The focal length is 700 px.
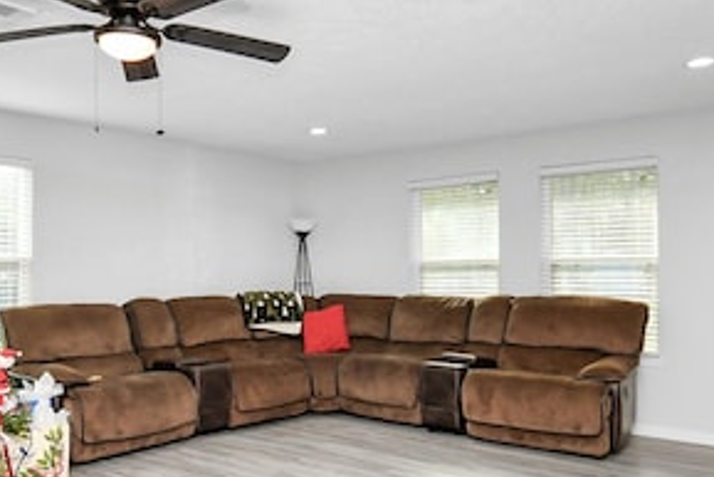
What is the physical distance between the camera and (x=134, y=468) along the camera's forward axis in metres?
4.05

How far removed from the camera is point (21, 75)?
3841mm

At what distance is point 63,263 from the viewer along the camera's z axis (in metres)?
5.04

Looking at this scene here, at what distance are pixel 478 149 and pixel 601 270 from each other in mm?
1412

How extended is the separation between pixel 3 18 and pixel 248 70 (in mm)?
1301

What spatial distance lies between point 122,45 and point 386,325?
162 inches

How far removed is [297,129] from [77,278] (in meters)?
2.05

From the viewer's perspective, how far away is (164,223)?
19.2ft

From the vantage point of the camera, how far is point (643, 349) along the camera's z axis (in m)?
5.28

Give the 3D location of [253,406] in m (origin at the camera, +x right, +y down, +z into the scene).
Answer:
(-0.80, 1.27, 5.18)

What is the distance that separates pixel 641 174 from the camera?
5.39 meters

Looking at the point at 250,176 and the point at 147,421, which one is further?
the point at 250,176

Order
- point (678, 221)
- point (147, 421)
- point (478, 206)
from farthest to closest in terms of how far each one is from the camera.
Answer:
point (478, 206) → point (678, 221) → point (147, 421)

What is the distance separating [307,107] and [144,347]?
86.1 inches

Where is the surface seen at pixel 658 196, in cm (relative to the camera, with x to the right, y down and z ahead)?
(211, -29, 527)

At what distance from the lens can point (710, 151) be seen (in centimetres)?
509

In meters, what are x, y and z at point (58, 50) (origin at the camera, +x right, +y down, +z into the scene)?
(-1.51, -0.94, 3.42)

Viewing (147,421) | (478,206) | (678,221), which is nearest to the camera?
(147,421)

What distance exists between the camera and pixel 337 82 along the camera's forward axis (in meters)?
4.21

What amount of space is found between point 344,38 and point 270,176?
361 cm

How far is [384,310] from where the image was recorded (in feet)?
20.5
